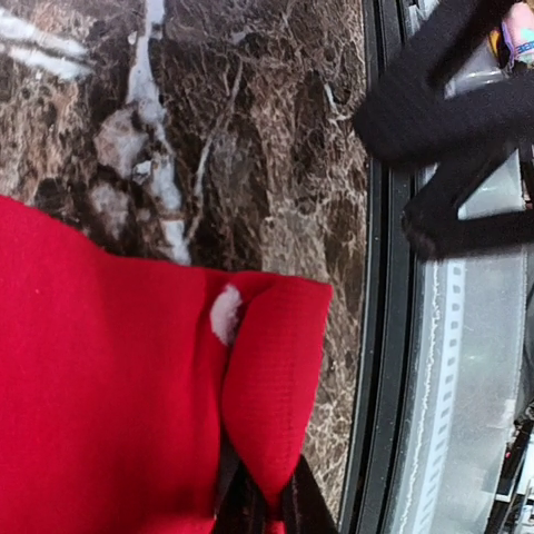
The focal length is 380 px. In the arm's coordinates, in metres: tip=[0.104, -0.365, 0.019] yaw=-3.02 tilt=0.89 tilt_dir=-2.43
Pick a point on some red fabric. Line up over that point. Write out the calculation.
Red fabric: at (79, 383)
Spot straight below the gripper: (250, 458)
Offset right in the image: about -0.046 m
Offset up in the image: about 0.032 m
Image right, in the arm's axes = (cos(yaw), sin(yaw)) = (cos(-3.02), sin(-3.02)) = (-0.993, -0.121)
Image up, in the arm's axes = (-sin(yaw), cos(yaw)) = (0.121, -0.993)
Move = offset right * image right + offset up * image up = -0.046 * (-0.993, -0.121) + 0.032 * (0.121, -0.993) = (0.050, -0.026) m
Goal = tip + move = (0.104, -0.365) + (0.050, -0.026) = (0.154, -0.391) m
Length of the move = sqrt(0.050^2 + (-0.026)^2) = 0.056 m
Lined up to begin with (within 0.02 m)? 0.056 >= 0.02, so no
